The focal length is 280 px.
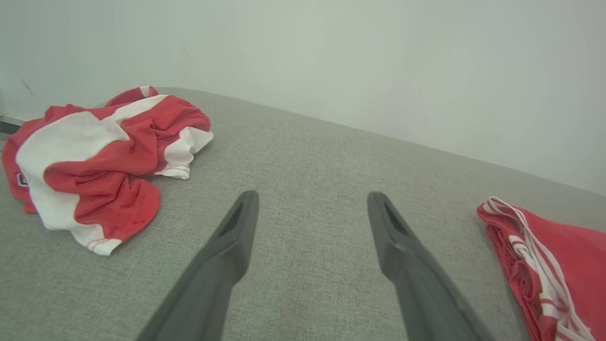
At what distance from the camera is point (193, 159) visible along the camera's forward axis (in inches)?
11.38

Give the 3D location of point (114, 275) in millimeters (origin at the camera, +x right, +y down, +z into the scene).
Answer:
(-130, 72, 177)

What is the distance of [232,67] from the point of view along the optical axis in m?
0.643

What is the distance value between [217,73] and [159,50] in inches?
5.68

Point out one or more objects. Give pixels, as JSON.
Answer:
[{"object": "folded garment", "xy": [605, 292]}]

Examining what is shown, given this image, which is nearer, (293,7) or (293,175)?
(293,175)

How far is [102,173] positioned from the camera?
200 millimetres

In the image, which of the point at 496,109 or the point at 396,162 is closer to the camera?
the point at 396,162

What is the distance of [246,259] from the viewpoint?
8.3cm

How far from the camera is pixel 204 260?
0.234 ft

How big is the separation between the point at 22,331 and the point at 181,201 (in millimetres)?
130

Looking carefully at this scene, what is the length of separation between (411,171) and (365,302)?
0.704 ft

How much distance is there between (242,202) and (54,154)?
6.97 inches

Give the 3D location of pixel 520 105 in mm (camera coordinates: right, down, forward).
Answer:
(494, -149, 607)

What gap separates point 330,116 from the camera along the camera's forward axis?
2.202ft

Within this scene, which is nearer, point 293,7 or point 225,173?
point 225,173

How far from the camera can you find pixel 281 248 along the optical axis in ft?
0.704

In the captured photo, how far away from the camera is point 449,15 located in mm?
550
